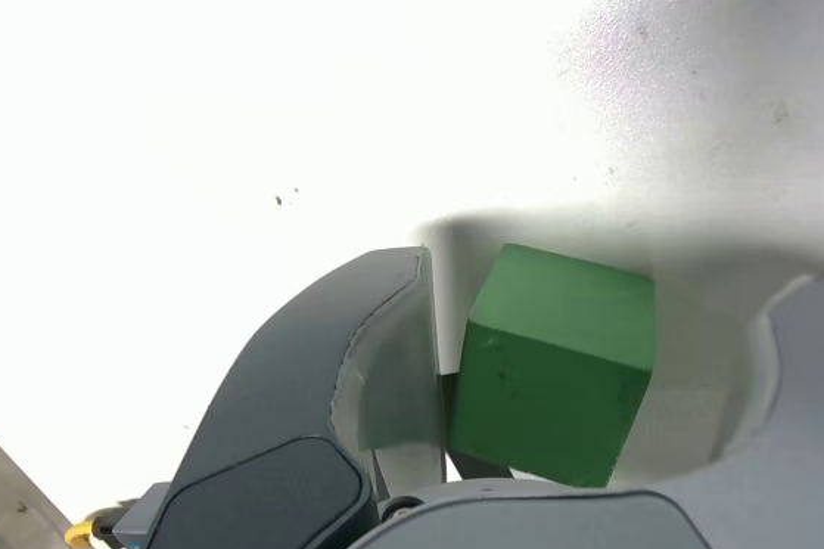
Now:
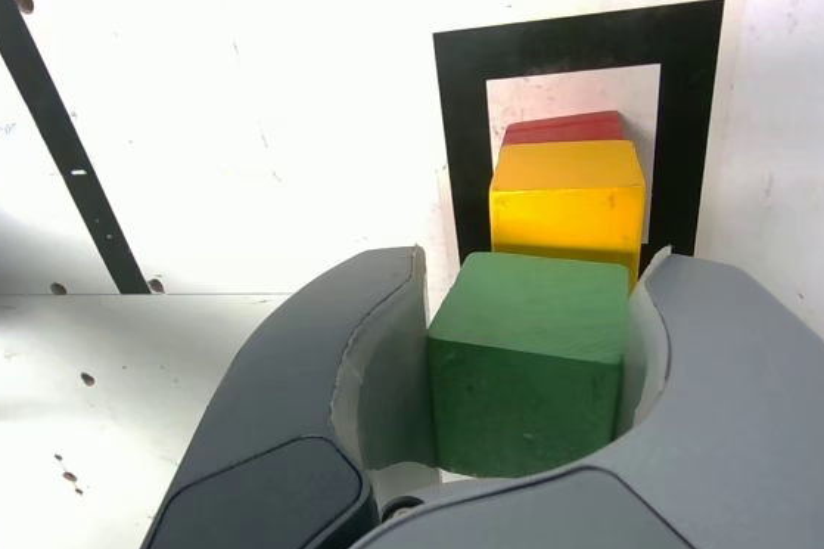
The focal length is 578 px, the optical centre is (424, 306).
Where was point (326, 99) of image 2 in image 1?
out of view
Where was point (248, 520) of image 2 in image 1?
on the gripper
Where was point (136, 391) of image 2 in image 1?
out of view
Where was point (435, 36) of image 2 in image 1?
out of view
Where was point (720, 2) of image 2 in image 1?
out of view
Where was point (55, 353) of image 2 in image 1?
out of view
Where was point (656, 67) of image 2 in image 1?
out of view
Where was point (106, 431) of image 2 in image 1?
out of view
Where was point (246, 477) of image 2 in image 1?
on the gripper
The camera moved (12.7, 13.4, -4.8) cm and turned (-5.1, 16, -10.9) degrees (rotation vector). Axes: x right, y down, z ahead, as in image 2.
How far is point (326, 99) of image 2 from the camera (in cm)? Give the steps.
In image 1: out of view, so can't triangulate
Estimated depth ≈ 23.0 cm
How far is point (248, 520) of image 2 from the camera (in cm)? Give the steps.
In image 1: it moves with the camera, so can't triangulate
Estimated depth ≈ 6.6 cm
